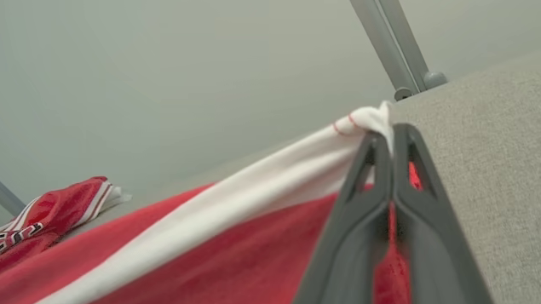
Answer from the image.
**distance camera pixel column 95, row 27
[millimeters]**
847

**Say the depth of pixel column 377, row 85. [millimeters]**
751

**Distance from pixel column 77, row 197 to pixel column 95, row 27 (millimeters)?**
342

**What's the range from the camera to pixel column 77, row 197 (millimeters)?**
673

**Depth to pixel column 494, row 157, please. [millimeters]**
275

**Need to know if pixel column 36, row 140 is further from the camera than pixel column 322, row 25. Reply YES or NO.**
YES

